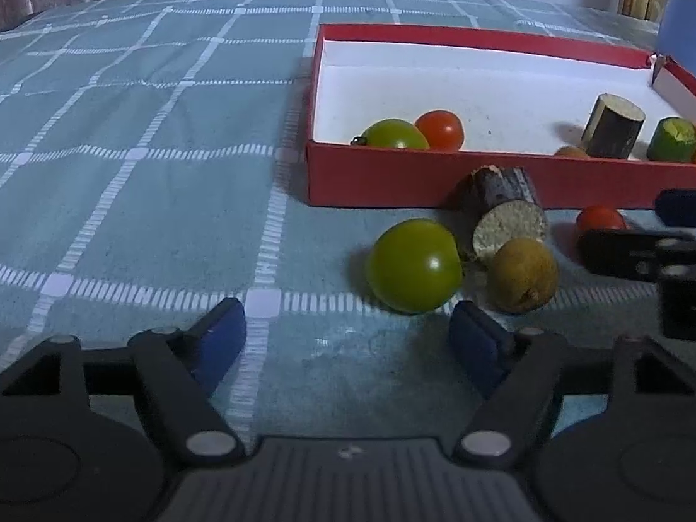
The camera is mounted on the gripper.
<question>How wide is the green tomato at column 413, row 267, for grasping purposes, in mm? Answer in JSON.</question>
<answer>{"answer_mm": 33}</answer>
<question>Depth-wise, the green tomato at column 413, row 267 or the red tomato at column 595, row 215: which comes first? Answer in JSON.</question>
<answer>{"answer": "green tomato"}</answer>
